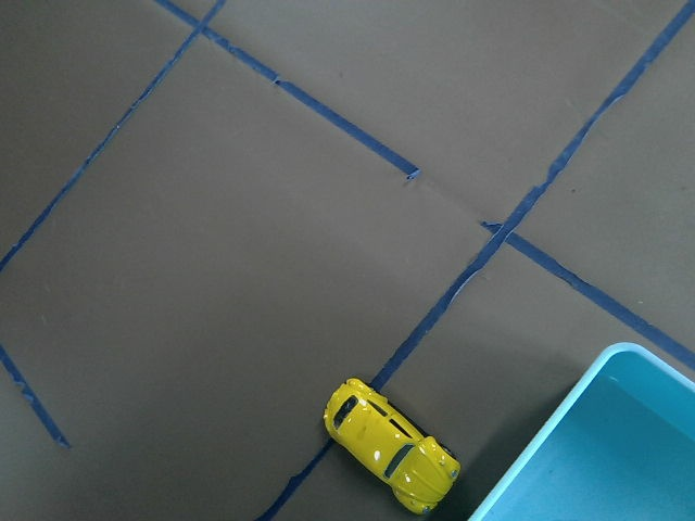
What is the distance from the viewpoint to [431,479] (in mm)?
343

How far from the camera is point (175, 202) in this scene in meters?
0.499

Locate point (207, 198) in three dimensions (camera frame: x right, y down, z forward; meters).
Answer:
(-0.137, -0.059, 0.489)

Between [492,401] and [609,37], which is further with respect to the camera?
[609,37]

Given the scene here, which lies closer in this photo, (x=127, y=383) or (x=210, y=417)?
(x=210, y=417)

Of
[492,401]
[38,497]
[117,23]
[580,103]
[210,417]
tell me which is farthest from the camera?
[117,23]

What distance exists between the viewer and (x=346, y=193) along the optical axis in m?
0.447

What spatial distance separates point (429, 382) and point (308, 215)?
0.587ft

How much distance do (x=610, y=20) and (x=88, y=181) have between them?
525 mm

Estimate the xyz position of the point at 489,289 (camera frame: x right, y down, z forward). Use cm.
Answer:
(10.9, 2.4, 39.0)

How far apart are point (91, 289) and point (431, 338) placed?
0.343 meters

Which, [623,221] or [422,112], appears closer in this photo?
[623,221]

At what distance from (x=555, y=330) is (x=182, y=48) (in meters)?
0.471

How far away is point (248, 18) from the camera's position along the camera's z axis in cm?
53.0

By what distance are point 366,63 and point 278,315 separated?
249 millimetres

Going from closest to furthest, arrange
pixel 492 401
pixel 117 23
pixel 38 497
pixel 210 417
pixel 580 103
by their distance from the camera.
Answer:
pixel 492 401, pixel 580 103, pixel 210 417, pixel 38 497, pixel 117 23

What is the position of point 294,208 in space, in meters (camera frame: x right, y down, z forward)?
(-0.049, -0.046, 0.458)

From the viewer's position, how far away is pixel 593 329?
0.362 metres

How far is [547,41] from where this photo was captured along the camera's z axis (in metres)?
0.426

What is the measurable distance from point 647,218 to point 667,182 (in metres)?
0.031

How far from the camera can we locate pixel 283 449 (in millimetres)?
406

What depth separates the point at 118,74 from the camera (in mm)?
566

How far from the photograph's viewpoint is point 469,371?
1.246 feet
